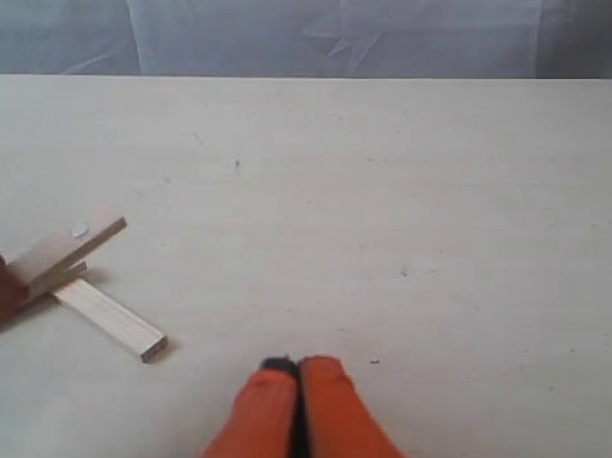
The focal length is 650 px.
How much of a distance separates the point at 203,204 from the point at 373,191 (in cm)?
13.0

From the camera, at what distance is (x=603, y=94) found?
64.2cm

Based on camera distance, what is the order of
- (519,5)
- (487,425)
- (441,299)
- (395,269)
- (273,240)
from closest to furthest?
(487,425), (441,299), (395,269), (273,240), (519,5)

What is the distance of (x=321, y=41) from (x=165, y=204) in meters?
0.39

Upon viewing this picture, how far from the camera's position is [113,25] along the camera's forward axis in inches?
31.62

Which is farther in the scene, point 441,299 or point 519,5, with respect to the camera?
point 519,5

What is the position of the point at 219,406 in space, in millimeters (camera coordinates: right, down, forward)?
(-44, 90, 331)

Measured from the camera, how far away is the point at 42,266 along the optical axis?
0.39 metres

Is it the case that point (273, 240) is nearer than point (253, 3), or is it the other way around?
point (273, 240)

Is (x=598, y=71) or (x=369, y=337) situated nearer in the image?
(x=369, y=337)

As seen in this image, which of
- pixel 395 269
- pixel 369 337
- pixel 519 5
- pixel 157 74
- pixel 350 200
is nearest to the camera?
pixel 369 337

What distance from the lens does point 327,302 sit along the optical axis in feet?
1.29

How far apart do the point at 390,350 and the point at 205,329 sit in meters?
0.11

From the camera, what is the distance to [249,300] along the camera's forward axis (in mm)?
397

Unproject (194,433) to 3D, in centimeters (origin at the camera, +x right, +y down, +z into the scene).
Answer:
(-5.5, 10.0, 31.8)

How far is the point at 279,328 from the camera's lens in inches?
14.85

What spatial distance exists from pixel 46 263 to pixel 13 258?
6.4 cm

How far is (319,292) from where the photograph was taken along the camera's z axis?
40.3 centimetres

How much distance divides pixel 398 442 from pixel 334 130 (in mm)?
334

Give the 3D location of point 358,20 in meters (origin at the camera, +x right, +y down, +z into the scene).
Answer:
(0.063, -0.248, 0.775)

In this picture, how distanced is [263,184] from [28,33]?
0.49 metres

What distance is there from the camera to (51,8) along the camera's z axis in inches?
31.41

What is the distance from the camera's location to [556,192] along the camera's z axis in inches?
19.48
